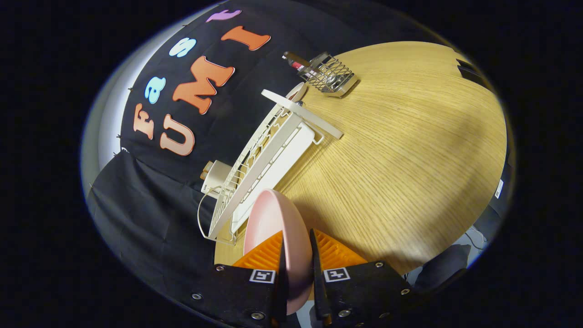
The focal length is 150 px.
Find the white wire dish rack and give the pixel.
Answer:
(259, 164)

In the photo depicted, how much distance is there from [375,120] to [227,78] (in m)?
0.77

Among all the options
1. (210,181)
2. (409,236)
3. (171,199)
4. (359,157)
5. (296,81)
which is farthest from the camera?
(171,199)

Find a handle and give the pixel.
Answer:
(296,59)

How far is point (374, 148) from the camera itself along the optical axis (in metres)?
0.15

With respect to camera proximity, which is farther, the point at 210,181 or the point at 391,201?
the point at 210,181

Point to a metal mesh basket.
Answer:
[330, 75]

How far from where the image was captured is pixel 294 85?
66.3cm

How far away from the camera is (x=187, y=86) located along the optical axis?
1.742 ft

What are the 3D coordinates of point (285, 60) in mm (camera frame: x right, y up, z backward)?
(-47, 645, -561)

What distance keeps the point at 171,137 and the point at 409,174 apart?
1080 mm

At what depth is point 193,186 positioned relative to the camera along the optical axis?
0.85 meters

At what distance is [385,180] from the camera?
12.2cm

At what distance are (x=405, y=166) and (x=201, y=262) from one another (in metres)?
1.05

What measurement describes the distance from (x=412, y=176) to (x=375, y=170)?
0.04m

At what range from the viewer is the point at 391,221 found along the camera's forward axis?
0.10m

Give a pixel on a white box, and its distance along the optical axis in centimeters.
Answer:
(214, 175), 55.1 centimeters

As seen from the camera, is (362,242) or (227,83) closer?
(362,242)

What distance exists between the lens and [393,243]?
0.269 ft

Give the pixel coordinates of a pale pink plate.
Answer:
[273, 219]

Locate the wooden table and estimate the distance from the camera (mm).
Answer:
(401, 159), 115 mm

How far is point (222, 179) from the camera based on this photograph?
56.8cm

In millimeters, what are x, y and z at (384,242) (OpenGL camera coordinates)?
(70, -65, -89)
